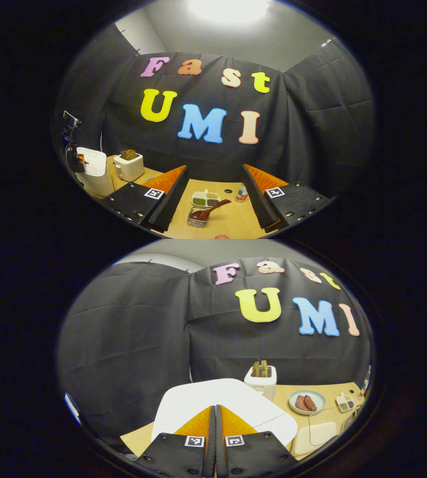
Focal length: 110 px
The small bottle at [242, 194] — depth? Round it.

17 inches

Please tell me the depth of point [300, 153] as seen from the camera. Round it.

23 inches

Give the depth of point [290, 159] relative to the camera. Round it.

25 inches

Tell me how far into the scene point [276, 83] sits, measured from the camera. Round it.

38 inches

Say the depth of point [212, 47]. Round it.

69 inches

